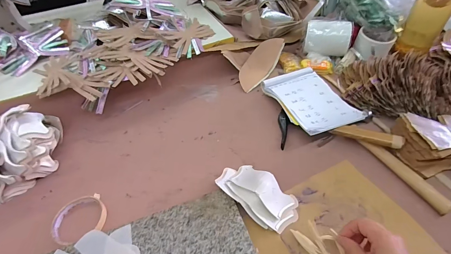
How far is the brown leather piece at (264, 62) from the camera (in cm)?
68.5
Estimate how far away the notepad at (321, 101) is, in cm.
58.0
